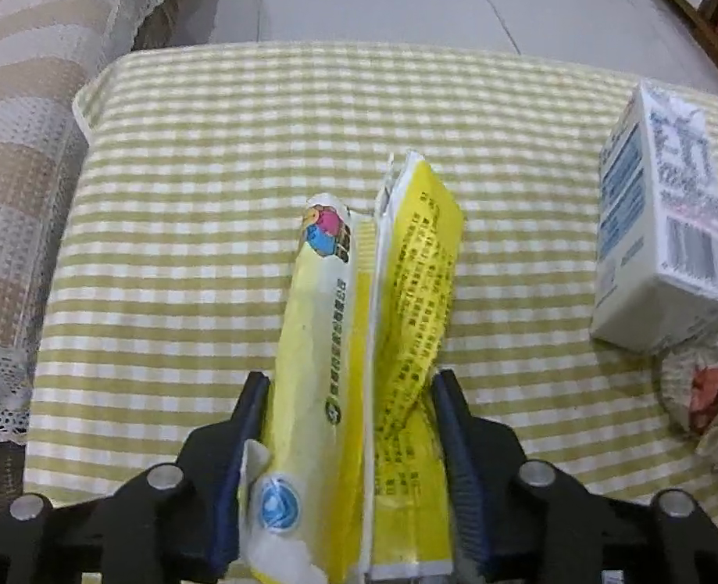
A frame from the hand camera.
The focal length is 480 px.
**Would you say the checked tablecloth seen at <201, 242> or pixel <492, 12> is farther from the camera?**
pixel <492, 12>

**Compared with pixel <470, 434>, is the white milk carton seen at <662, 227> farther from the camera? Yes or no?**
yes

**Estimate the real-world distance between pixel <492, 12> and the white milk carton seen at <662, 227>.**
approx. 1155 mm

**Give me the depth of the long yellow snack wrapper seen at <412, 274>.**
approx. 124 mm

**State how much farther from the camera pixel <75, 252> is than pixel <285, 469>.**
approx. 82 mm

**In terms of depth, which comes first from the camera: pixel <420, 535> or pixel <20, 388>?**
pixel <420, 535>

